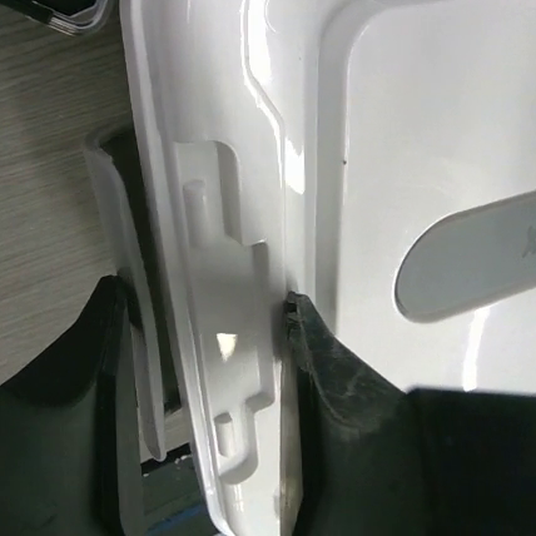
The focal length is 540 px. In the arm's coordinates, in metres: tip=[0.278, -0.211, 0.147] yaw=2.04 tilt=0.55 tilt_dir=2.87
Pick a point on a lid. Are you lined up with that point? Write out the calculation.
Lid: pixel (514, 85)
Going straight down, the gripper lands at: (113, 154)
Gap right in the image ≈ 0.071 m
Gap up in the image ≈ 0.057 m
Image right, in the arm's axes = (cos(yaw), sin(yaw)) = (cos(2.04), sin(2.04)) = (-0.452, 0.892)
Image up, in the arm's axes = (-sin(yaw), cos(yaw)) = (-0.892, -0.452)
Move = gap right × image right + gap up × image up = 0.071 × (-0.452, 0.892) + 0.057 × (-0.892, -0.452) = (-0.083, 0.038) m
Target = tip + move = (0.278, -0.211) + (-0.083, 0.038) = (0.195, -0.173) m
Length of the move = √((-0.083)² + 0.038²) = 0.091 m
Lined up (within 0.02 m)? 0.091 ≥ 0.02, so no
